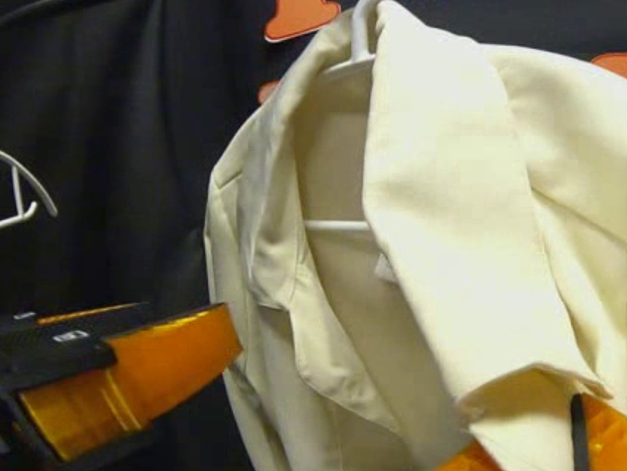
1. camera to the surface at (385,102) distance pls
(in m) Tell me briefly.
The surface at (385,102) has a depth from the camera of 0.162 m.
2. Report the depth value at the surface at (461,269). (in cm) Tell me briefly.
The surface at (461,269) appears at a camera distance of 13.2 cm.
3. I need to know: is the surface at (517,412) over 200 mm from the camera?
nope
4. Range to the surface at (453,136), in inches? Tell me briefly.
The surface at (453,136) appears at a camera distance of 5.9 in.
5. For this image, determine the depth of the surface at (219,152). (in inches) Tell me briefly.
In this image, the depth of the surface at (219,152) is roughly 42.1 in.
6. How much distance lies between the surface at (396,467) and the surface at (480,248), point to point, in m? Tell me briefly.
Straight-line distance, the surface at (396,467) to the surface at (480,248): 0.246 m.
